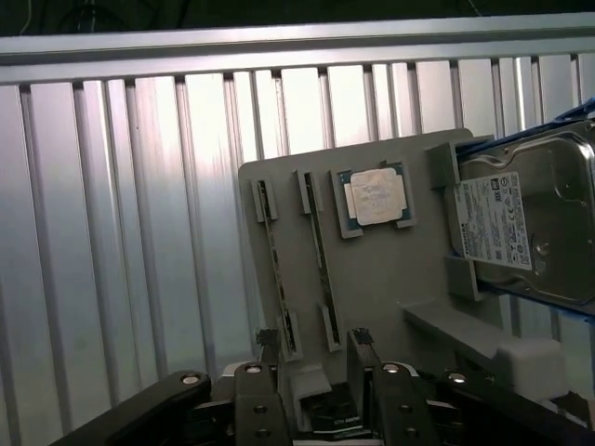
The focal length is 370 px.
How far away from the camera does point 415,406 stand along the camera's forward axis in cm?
8.5

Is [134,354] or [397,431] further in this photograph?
[134,354]

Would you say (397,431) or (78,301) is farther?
(78,301)

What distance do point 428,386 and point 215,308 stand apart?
0.229 metres

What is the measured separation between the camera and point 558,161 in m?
0.191

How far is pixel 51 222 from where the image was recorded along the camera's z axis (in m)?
0.290

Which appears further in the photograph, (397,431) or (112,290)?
(112,290)

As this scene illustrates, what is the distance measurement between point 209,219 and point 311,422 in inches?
6.71

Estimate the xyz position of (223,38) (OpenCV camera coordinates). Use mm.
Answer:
(-61, -157, 302)

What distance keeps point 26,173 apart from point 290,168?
0.211m

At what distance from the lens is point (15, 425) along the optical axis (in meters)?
0.289

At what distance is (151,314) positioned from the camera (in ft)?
0.980

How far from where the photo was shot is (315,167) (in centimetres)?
30.4

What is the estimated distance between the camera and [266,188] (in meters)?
0.278

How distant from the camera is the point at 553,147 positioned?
19.2 cm

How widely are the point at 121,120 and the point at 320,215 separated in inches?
7.09

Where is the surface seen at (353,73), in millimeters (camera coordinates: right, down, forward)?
(50, -133, 316)

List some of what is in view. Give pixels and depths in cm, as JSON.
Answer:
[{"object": "drive", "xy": [525, 217], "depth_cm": 22.0}, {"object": "ram", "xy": [323, 255], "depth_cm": 28.6}, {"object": "white printed label", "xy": [493, 224], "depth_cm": 25.2}, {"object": "tray", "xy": [373, 298], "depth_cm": 31.0}]
